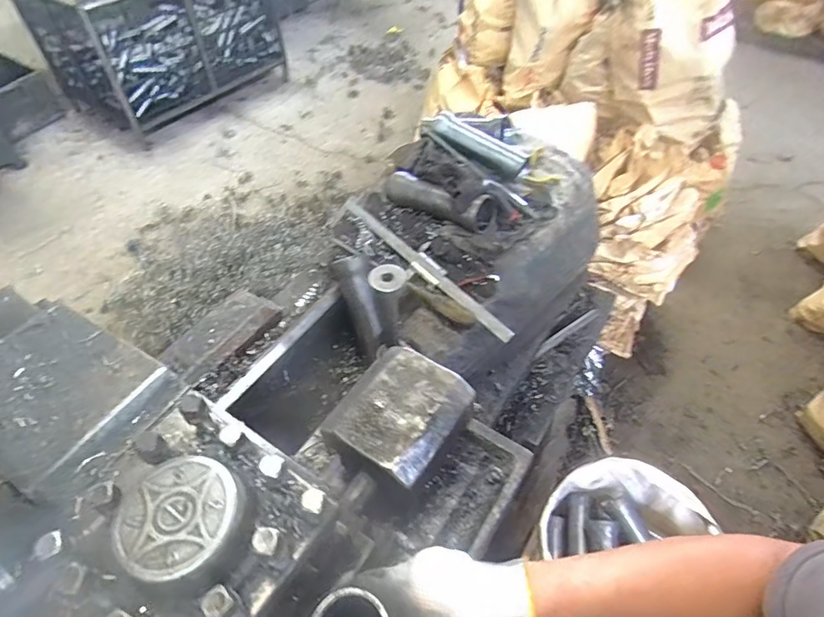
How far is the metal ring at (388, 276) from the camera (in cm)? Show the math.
Edge pixels: (367, 277), (409, 277)
Actual size ~ 5.0 cm
Size in the image = 409 - 367 = 42 px
Focal length ~ 490 px
Depth = focal length * actual size / size in the image = 490 * 5.0 / 42 = 58.3 cm
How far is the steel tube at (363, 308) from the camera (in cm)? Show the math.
Edge pixels: (336, 260), (375, 359)
Actual size ~ 17.5 cm
Size in the image = sqrt((375 - 336)**2 + (359 - 260)**2) = 106 px
Depth = focal length * actual size / size in the image = 490 * 17.5 / 106 = 80.9 cm
